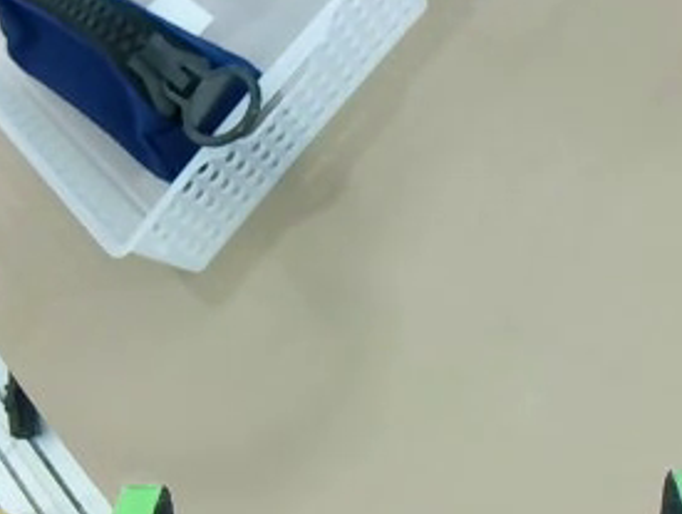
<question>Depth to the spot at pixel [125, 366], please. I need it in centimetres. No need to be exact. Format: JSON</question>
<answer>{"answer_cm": 48}</answer>
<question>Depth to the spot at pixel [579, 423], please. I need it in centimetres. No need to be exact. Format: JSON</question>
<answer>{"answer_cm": 38}</answer>
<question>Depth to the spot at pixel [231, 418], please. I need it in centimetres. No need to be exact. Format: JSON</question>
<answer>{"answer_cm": 45}</answer>
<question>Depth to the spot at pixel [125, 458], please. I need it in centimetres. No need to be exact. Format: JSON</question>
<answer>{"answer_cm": 47}</answer>
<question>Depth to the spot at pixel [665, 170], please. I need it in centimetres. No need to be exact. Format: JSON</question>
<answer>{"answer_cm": 40}</answer>
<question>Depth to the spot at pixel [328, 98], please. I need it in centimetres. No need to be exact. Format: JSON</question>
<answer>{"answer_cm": 46}</answer>
